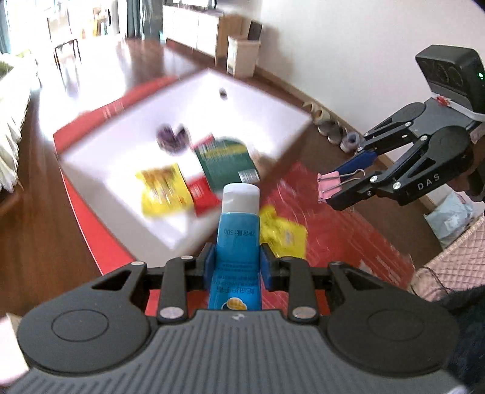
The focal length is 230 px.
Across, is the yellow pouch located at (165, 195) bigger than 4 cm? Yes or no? yes
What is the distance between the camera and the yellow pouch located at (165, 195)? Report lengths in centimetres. Depth: 33.8 cm.
